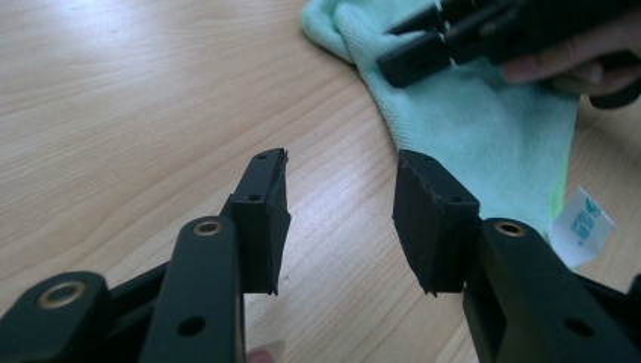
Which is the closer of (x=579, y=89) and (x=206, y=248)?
(x=206, y=248)

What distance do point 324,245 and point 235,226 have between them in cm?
8.2

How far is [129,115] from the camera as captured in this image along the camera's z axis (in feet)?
0.585

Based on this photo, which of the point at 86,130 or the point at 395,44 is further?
the point at 395,44

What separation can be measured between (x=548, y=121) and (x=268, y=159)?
195mm

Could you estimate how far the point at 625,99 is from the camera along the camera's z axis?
0.652 ft

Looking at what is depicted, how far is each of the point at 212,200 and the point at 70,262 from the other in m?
0.061

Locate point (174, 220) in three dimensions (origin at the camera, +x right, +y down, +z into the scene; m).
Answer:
(-0.066, 0.017, 0.149)

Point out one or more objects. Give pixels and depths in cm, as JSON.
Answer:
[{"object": "cloth", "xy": [486, 127], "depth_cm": 20.4}]

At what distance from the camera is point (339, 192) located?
0.169 metres

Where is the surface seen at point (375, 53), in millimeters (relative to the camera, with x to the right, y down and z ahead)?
(35, -82, 210)

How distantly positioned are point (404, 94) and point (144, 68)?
0.532 ft

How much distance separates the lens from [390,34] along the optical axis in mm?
215

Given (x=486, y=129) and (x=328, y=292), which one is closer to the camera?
(x=328, y=292)

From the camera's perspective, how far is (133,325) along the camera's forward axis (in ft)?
0.198

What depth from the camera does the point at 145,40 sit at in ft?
0.706

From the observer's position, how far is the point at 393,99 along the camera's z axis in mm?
205

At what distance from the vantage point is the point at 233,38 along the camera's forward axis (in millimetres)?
228
